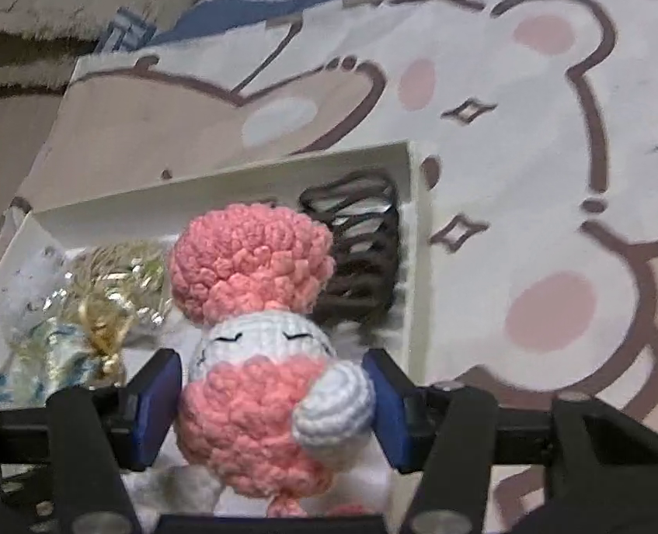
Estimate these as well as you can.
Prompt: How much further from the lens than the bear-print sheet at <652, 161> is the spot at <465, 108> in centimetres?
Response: 7.7 centimeters.

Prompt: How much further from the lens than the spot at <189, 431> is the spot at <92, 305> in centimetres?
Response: 22.1 centimeters.

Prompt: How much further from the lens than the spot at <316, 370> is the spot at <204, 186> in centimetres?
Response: 24.4 centimeters.

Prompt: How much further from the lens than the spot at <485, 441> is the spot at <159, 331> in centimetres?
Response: 27.4 centimeters.

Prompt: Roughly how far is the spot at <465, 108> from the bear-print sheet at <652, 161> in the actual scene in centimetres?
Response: 13.4 centimeters.

